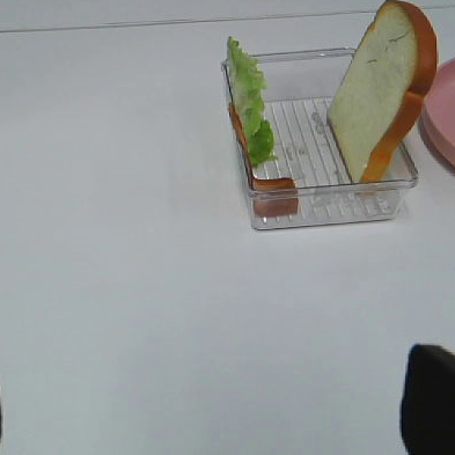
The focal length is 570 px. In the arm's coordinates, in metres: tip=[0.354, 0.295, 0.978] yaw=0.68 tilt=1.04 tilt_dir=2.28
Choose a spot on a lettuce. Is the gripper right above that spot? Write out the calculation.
Lettuce: pixel (250, 95)
Spot straight below the gripper: below the image
Error right in the image: about 0.040 m
Error up in the image: about 0.339 m
Image right, in the arm's axes = (cos(yaw), sin(yaw)) = (cos(0.68), sin(0.68)) = (0.778, 0.629)
Image up, in the arm's axes = (-sin(yaw), cos(yaw)) = (-0.629, 0.778)
Move = error right * image right + error up * image up = 0.040 * (0.778, 0.629) + 0.339 * (-0.629, 0.778) = (-0.182, 0.289) m
Target = tip + move = (0.354, 0.295) + (-0.182, 0.289) = (0.172, 0.584) m
Distance to move = sqrt((-0.182)^2 + 0.289^2) = 0.342 m
Lined up (within 0.02 m)? 0.342 >= 0.02, so no
